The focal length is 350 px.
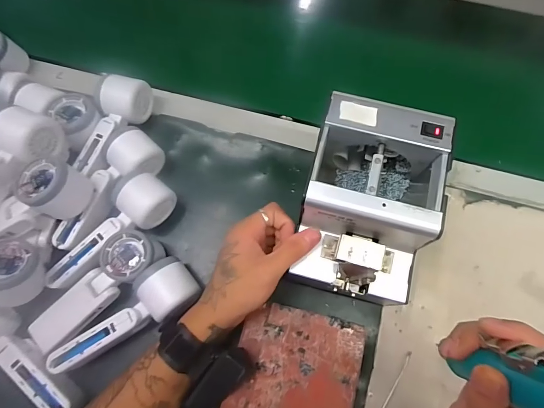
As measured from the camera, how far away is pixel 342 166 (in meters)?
0.43

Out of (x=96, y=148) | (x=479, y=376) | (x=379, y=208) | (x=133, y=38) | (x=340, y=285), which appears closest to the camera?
(x=479, y=376)

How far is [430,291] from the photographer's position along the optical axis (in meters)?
0.42

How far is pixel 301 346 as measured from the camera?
0.38 meters

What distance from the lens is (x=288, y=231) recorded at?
36.9cm

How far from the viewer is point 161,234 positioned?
0.46 metres

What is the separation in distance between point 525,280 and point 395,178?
21.3cm

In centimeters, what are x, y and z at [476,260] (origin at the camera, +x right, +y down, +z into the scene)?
(25.7, 7.1, 43.3)

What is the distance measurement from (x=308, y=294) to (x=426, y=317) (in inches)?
5.65

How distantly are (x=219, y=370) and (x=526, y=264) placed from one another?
388mm

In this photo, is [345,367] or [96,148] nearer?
[345,367]

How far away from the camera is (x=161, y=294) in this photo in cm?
38.4

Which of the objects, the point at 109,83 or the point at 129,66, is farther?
the point at 129,66

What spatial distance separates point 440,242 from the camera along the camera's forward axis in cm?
43.7

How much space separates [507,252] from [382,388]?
22.9cm

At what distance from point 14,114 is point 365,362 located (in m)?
0.49

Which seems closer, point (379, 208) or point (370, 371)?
point (379, 208)

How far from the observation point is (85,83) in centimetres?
54.7

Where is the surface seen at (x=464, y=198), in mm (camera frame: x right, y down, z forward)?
(252, -8, 453)

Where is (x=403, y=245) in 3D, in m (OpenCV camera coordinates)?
(0.136, 0.042, 0.361)

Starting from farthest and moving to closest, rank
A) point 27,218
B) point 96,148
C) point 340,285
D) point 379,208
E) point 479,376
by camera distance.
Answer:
point 96,148 → point 27,218 → point 340,285 → point 379,208 → point 479,376

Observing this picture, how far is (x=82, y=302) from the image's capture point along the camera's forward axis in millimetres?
408

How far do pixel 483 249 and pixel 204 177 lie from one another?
37.4 centimetres
